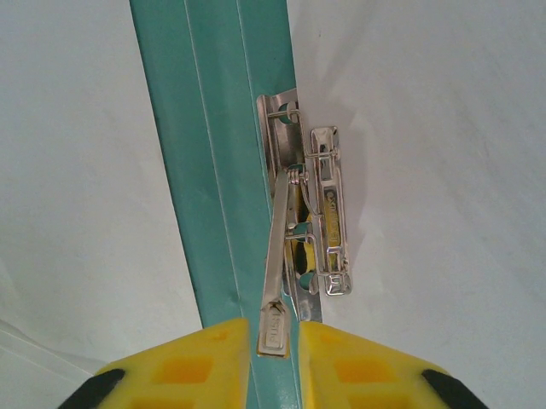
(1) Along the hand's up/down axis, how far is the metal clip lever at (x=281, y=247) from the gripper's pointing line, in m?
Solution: 0.015 up
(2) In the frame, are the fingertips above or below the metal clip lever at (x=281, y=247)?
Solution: below
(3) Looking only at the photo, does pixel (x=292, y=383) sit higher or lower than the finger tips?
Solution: lower
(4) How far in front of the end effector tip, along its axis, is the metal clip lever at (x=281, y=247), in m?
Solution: 0.023
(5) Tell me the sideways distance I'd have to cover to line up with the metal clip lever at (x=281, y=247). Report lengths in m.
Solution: 0.002 right
